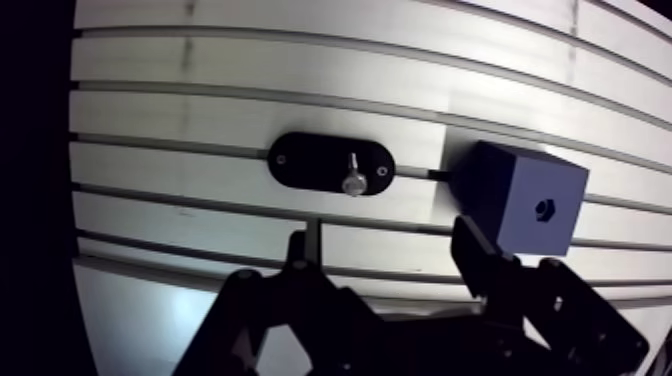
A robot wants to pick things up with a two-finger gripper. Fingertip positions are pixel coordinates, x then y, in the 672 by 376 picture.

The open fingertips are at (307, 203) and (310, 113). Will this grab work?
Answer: Yes

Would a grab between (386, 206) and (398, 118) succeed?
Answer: No

